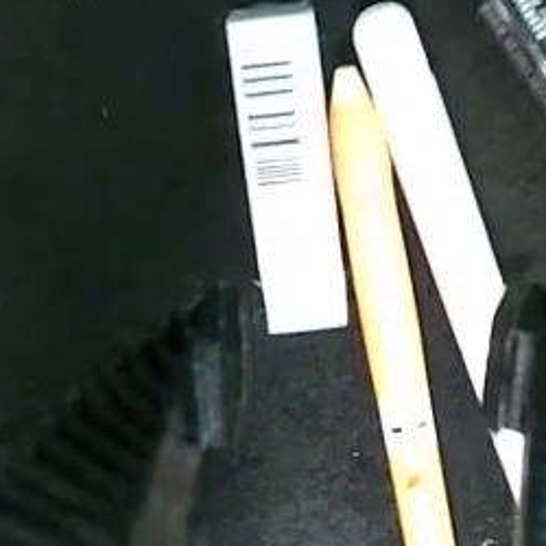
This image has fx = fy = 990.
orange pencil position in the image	(385, 341)
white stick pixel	(435, 188)
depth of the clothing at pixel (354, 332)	Not in this picture
